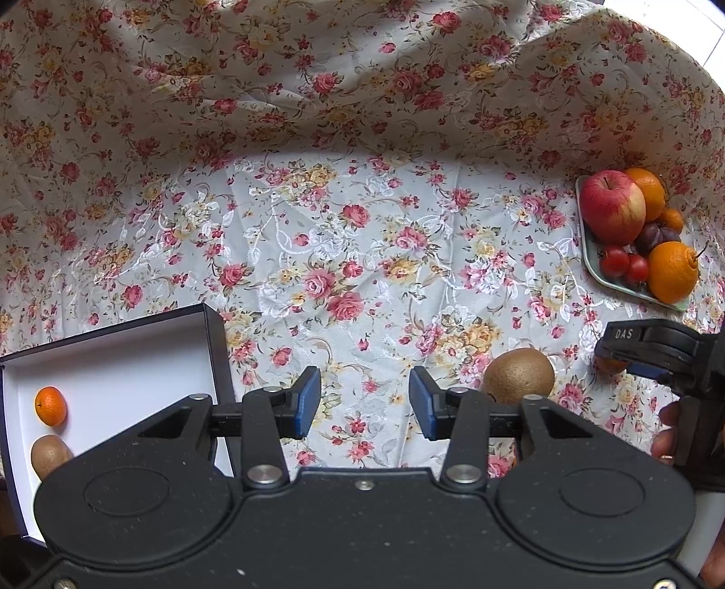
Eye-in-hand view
What's the distance from my viewpoint to the open white box at <136, 354>? Answer in a sentence.

The open white box at <136, 354> sits about 25.2 centimetres away.

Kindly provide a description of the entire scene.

A patterned cloth with flowers covers the surface, and a black two-fingered gripper extends from the bottom of the view. A tray of assorted produce stands at the upper right, while an open box containing two small round items stands at the lower left. A brown round item rests on the cloth to the right of the centre, and part of a hand is visible at the right edge.

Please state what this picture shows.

The picture shows a black gripper above a floral cloth on which various fruits, a tray and an open box are arranged.

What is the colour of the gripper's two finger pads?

Blue

